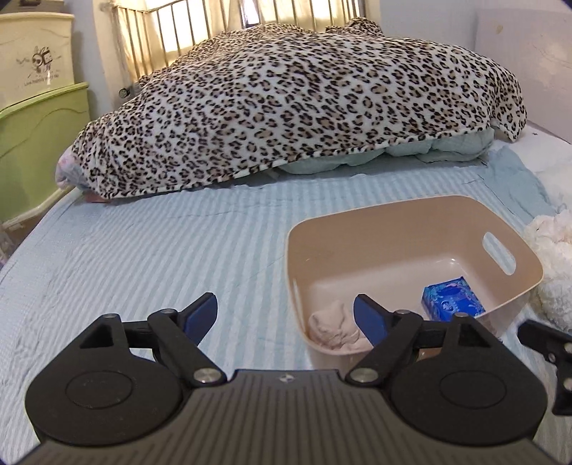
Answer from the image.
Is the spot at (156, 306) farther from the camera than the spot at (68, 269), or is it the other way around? the spot at (68, 269)
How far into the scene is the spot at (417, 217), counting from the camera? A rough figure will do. 36 cm
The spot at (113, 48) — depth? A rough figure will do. 101 cm
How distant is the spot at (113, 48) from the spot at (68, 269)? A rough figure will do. 136 cm
